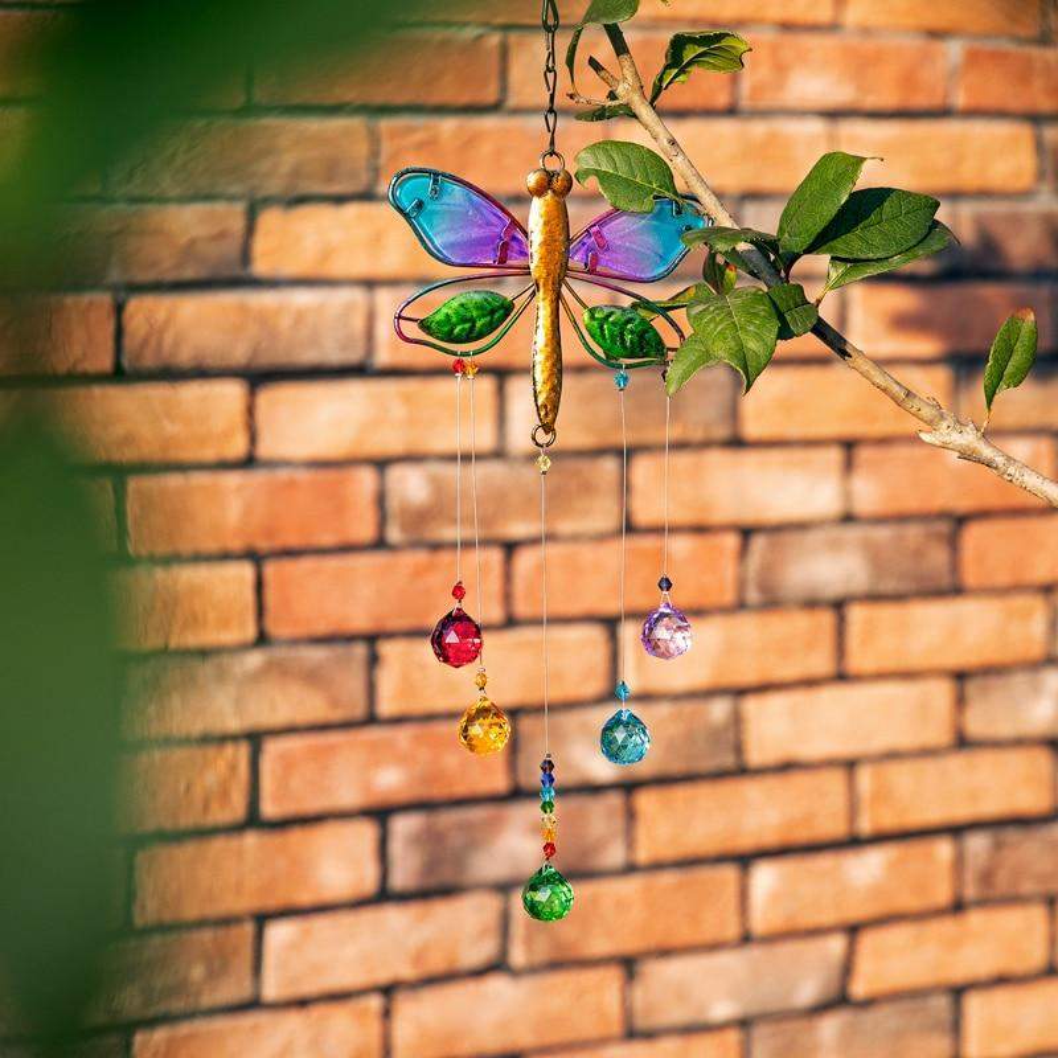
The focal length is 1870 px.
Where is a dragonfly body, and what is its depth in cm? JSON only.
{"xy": [548, 283], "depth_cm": 71.7}
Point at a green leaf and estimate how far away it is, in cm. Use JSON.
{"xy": [876, 224], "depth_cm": 66.3}
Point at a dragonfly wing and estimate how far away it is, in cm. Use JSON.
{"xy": [635, 242], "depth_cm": 73.2}
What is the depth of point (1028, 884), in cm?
99.6
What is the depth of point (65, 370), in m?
0.859
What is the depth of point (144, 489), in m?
0.873
